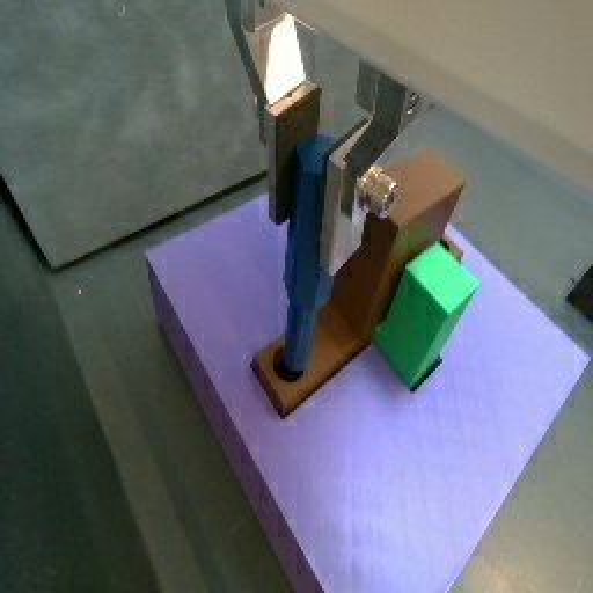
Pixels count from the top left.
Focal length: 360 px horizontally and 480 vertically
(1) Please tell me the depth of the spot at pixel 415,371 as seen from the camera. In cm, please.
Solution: About 21.5 centimeters
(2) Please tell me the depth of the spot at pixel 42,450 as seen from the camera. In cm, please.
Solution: About 16.3 centimeters
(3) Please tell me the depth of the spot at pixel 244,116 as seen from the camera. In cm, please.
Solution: About 38.3 centimeters
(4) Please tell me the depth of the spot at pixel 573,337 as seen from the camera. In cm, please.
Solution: About 34.2 centimeters
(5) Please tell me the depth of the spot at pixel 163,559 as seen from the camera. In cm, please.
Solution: About 20.9 centimeters
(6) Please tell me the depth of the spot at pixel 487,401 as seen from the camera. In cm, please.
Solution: About 22.7 centimeters
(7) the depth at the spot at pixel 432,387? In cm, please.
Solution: About 22.8 centimeters
